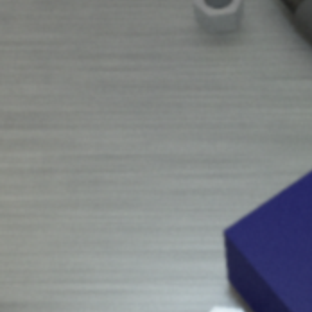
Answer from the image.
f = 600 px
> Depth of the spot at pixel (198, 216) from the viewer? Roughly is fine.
18 cm
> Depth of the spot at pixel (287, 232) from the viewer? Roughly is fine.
14 cm
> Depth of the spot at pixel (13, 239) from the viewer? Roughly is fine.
19 cm
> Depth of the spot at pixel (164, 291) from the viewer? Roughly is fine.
17 cm
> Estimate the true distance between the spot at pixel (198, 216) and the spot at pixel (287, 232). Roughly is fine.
5 cm
